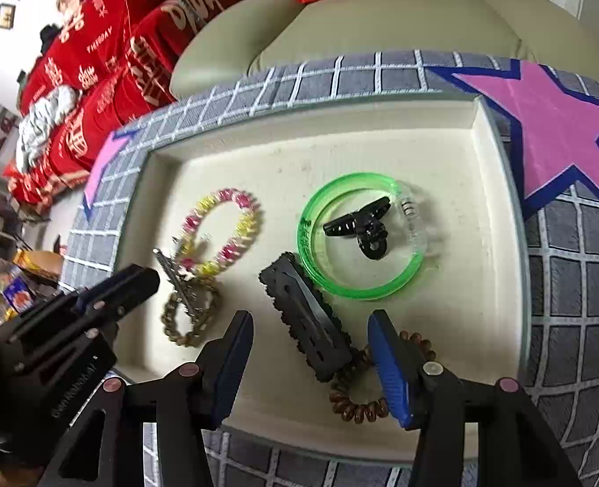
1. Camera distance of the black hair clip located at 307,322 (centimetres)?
about 15.1 cm
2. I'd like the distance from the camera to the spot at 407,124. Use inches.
about 6.7 in
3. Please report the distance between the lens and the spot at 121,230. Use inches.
about 8.3 in
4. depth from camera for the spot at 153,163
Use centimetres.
about 23.6 cm
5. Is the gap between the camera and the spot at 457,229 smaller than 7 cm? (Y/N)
N
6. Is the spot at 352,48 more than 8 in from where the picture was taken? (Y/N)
Y
